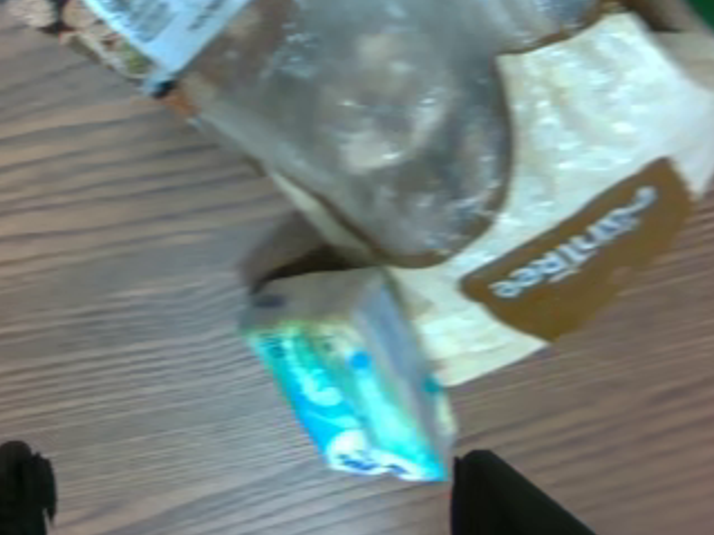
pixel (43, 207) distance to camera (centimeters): 23
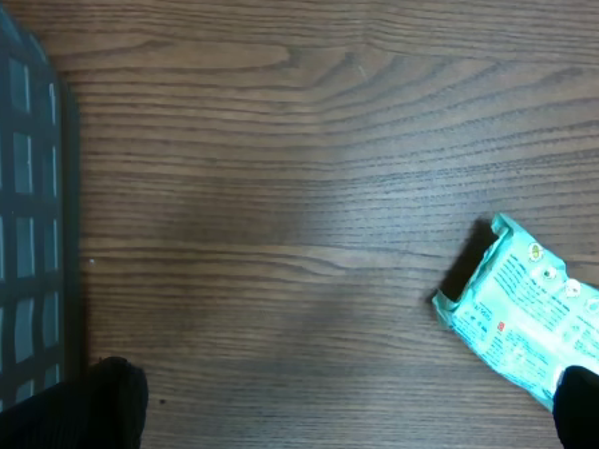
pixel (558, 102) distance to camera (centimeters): 26
